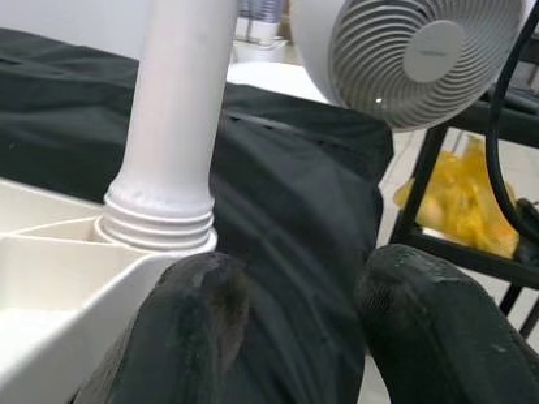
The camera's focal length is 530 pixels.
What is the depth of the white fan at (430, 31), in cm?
62.5
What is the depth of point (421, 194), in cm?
102.5
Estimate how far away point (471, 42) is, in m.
0.62
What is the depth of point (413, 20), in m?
0.59
